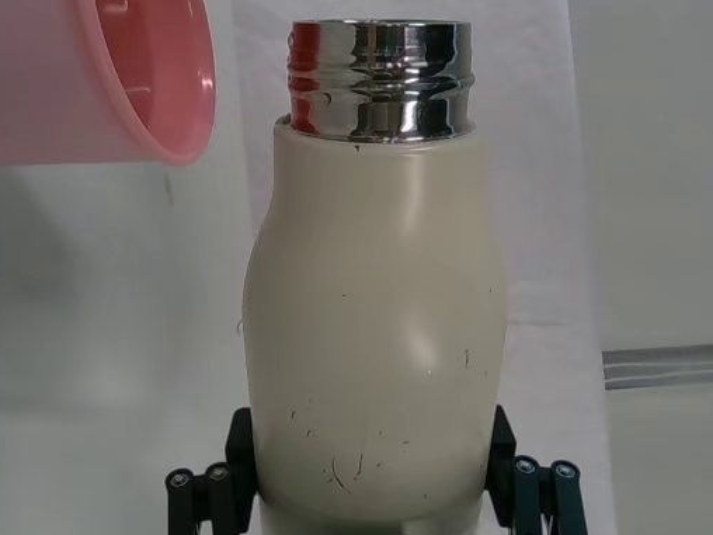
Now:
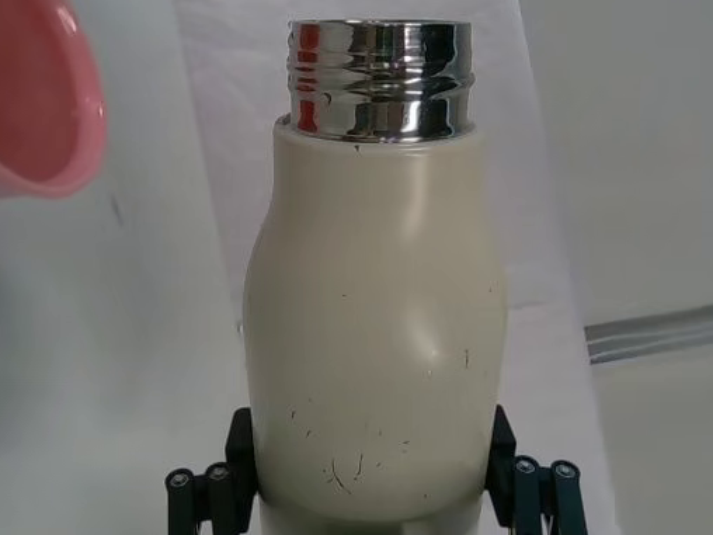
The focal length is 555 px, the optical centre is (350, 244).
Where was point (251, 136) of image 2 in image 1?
hidden
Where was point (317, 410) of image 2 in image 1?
moved
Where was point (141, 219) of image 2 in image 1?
[196, 200]
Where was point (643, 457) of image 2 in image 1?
[647, 481]
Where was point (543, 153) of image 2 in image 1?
[582, 170]
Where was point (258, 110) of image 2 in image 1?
hidden
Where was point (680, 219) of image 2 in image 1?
[704, 248]
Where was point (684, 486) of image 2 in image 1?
[686, 514]
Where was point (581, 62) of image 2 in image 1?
[619, 83]
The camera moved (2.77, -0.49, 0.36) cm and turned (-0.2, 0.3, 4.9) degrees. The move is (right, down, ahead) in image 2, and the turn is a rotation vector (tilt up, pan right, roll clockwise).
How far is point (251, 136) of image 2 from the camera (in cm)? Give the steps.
Same point in image 1: hidden, so can't triangulate
Estimated depth ≈ 55.0 cm
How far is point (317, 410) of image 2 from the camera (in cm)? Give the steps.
Same point in image 1: it moved, so can't triangulate
Estimated depth ≈ 12.4 cm
